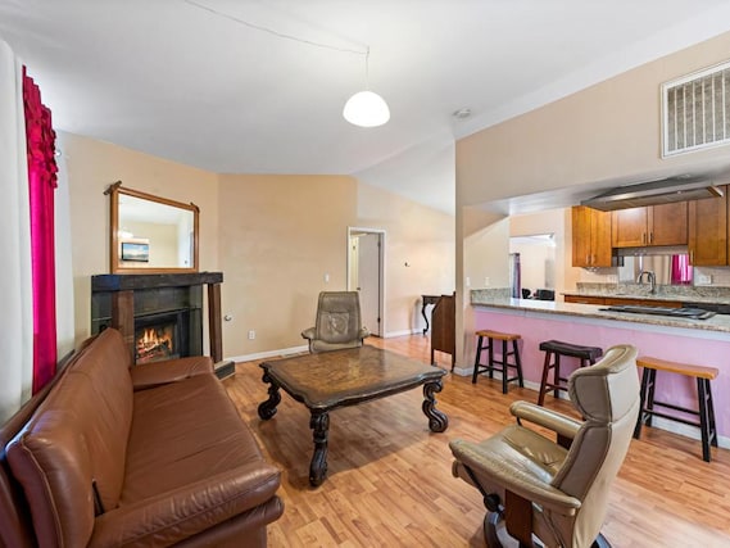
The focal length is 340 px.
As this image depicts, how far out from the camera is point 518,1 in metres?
1.91

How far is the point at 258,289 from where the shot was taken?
4.83 metres

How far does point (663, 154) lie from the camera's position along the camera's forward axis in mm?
2345

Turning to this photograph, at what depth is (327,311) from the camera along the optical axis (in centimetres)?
404

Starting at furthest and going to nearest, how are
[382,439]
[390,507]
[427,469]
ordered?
[382,439] → [427,469] → [390,507]

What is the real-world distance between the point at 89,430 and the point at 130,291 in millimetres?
2207

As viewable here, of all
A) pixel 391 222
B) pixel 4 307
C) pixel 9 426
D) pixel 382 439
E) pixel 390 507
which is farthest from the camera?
pixel 391 222

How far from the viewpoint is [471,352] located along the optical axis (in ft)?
12.8

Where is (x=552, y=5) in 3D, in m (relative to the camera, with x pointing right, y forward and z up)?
(1.10, 1.95, 1.57)

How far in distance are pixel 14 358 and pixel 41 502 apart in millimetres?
947

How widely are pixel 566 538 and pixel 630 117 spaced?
2.85 m

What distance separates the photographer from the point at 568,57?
2502 millimetres

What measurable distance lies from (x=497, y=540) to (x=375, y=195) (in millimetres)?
4933

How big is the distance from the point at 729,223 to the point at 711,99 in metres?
2.44

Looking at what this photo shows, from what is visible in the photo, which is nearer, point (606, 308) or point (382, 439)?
point (382, 439)

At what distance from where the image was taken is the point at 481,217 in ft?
12.9

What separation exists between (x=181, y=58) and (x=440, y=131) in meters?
2.62

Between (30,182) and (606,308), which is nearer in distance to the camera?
(30,182)

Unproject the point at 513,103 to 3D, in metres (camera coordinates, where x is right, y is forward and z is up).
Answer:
(1.46, 3.25, 1.66)

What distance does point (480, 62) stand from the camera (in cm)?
250

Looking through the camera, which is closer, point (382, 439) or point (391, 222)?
point (382, 439)

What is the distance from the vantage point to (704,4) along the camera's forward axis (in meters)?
2.01

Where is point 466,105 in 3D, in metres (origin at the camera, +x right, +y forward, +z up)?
(0.99, 3.25, 1.62)
